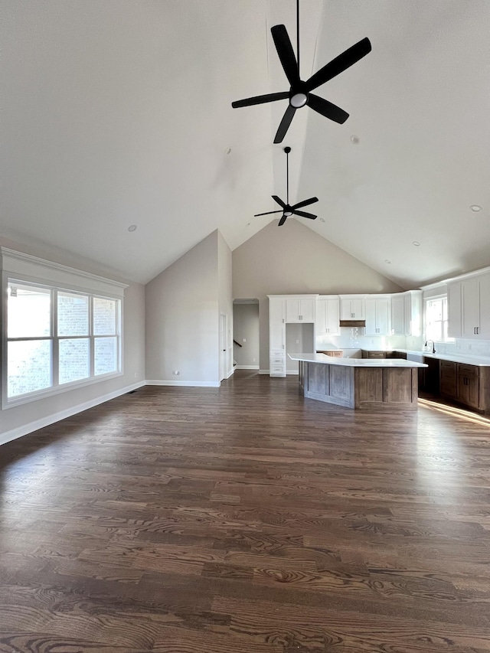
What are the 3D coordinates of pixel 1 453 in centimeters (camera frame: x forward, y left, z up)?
(310, 279, -146)

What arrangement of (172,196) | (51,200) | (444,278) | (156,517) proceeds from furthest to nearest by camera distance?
(444,278), (172,196), (51,200), (156,517)

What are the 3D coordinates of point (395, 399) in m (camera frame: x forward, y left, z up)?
(4.85, -2.70, -1.32)

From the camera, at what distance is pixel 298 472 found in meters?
2.64

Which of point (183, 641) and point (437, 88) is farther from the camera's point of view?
point (437, 88)

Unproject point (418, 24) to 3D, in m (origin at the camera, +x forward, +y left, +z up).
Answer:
(2.48, -1.59, 2.77)

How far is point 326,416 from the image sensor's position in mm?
4418

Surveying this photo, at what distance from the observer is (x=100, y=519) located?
6.50 feet

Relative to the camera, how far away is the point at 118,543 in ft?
5.73

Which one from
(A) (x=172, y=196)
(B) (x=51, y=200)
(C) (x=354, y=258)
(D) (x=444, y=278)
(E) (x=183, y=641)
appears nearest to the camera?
(E) (x=183, y=641)

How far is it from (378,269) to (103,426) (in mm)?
8097

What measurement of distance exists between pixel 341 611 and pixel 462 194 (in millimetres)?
5008

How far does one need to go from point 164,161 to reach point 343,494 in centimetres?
450

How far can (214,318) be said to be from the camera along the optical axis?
21.7 ft

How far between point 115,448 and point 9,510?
113 cm

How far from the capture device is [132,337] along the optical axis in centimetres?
646

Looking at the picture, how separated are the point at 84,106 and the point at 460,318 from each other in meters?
6.87

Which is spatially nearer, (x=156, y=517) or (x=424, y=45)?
(x=156, y=517)

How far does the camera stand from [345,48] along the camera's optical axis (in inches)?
120

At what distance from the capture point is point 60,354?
443cm

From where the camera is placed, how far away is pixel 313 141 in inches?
182

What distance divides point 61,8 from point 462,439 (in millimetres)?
5796

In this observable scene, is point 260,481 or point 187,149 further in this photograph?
point 187,149
